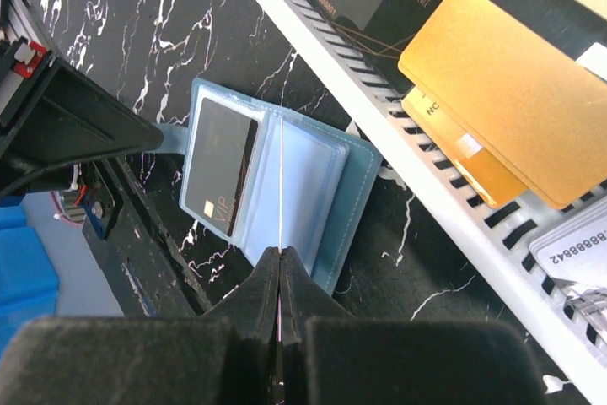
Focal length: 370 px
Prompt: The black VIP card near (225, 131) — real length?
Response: Approx. 8.3cm.

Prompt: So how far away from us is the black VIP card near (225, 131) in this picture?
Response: Approx. 24.4cm.

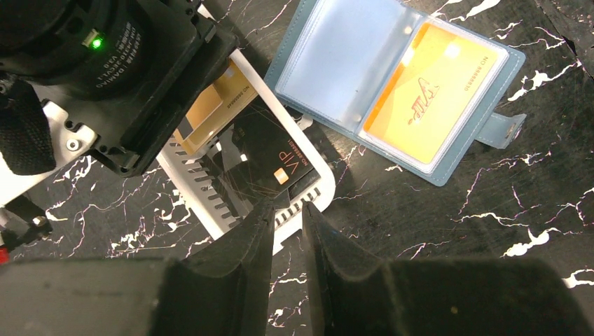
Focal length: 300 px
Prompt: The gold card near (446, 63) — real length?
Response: Approx. 8.6cm.

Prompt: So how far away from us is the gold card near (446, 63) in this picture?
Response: Approx. 20.7cm.

